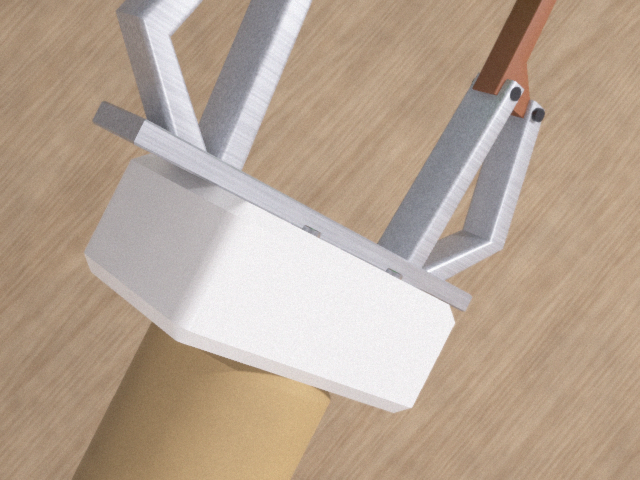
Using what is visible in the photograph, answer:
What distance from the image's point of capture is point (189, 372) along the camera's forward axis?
0.703 ft

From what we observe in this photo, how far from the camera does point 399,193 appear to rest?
3.843ft

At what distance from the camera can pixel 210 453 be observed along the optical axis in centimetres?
21.3

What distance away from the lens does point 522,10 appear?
0.871 ft

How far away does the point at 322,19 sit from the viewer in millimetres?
1192

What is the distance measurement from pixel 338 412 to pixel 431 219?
0.92 m

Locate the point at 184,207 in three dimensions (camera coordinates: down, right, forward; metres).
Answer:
(-0.008, -0.032, 0.203)

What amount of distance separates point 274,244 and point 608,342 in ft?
3.42

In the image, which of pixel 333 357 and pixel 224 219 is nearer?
pixel 224 219

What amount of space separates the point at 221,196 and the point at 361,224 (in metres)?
0.97

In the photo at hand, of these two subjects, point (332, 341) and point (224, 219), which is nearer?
point (224, 219)

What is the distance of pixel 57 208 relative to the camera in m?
1.17

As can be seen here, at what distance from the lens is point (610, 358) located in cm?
115.2

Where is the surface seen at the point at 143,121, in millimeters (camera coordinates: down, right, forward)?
(-25, -38, 187)

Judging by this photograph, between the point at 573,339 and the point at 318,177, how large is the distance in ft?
1.32

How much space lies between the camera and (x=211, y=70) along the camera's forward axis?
118.6cm

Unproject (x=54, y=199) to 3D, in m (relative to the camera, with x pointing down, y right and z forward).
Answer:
(-0.055, -0.358, 1.170)

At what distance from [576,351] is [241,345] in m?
1.02

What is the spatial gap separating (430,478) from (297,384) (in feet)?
3.18

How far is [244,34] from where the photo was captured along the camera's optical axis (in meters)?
0.21
